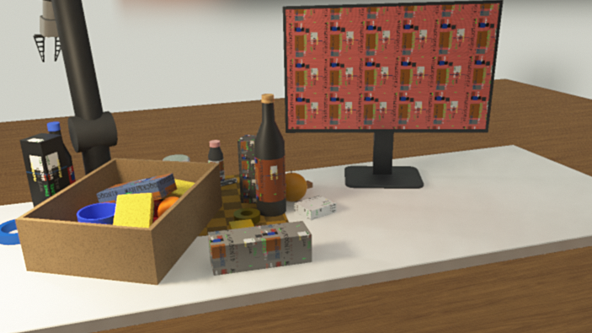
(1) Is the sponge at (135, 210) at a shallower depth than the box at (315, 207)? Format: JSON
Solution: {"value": true}
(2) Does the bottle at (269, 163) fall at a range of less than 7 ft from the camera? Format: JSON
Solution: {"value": true}
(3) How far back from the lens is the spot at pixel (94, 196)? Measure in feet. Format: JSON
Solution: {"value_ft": 4.3}
